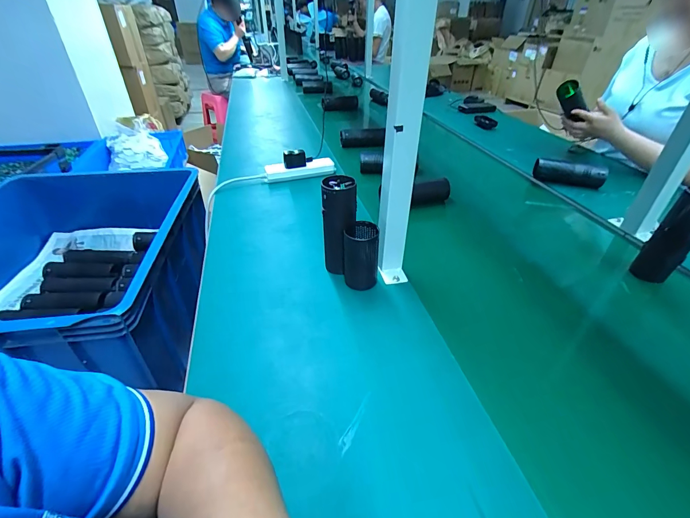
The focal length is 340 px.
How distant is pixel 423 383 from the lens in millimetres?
429

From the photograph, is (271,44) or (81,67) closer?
(81,67)

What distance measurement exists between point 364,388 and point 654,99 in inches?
44.66

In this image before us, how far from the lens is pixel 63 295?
796 mm

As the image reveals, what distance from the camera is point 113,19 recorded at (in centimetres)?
191.4

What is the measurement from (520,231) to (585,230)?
0.675ft

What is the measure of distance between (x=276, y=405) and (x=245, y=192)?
584mm

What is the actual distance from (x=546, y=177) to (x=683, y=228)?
1.355 ft

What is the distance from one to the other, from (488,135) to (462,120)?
223 mm

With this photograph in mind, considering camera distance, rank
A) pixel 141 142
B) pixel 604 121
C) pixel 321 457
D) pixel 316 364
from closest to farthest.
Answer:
1. pixel 321 457
2. pixel 316 364
3. pixel 604 121
4. pixel 141 142

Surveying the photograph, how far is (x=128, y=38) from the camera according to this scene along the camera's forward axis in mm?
2068

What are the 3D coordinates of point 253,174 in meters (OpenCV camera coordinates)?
(-0.245, -0.226, 0.922)

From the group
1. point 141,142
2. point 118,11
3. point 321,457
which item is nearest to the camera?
point 321,457

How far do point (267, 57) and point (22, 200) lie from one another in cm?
196.3

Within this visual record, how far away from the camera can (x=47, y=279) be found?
83.9 cm

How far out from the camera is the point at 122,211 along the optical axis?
96.0cm

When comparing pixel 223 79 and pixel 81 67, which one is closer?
pixel 81 67

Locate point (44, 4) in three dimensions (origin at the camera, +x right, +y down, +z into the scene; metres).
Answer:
(-1.245, -1.055, 1.427)

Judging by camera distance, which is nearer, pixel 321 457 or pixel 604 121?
pixel 321 457

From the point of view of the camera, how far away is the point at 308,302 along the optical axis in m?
0.54

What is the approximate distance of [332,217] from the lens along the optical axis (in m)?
0.54

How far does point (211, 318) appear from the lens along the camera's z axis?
54.6 cm

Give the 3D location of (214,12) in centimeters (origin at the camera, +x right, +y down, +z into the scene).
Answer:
(-85.1, -160.7, 224.9)
